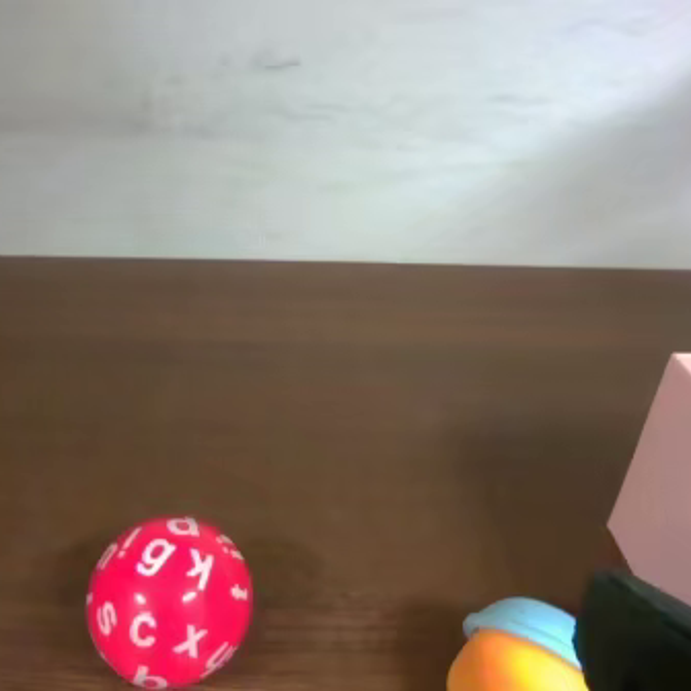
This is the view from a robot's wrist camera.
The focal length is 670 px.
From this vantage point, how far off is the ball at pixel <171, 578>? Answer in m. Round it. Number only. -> 0.23
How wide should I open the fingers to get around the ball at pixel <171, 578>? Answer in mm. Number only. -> 59
